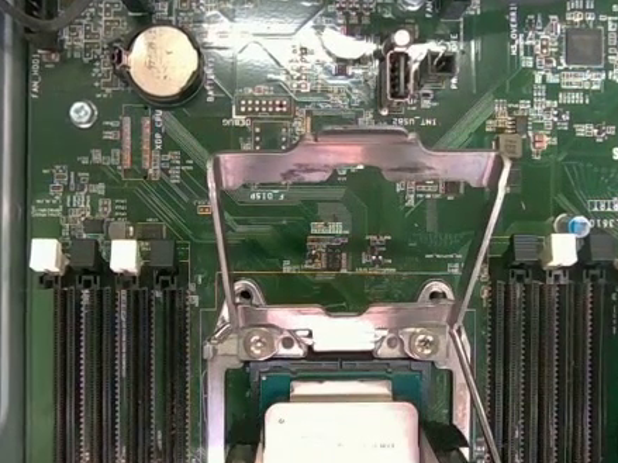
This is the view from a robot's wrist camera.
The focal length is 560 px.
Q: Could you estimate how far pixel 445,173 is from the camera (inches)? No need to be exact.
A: ~6in
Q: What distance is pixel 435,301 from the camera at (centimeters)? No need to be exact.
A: ~16cm
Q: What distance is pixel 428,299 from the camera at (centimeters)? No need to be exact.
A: ~16cm
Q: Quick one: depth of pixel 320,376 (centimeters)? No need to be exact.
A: ~16cm
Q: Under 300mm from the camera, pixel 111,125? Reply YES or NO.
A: YES
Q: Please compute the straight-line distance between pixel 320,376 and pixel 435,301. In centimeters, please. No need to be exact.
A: ~4cm
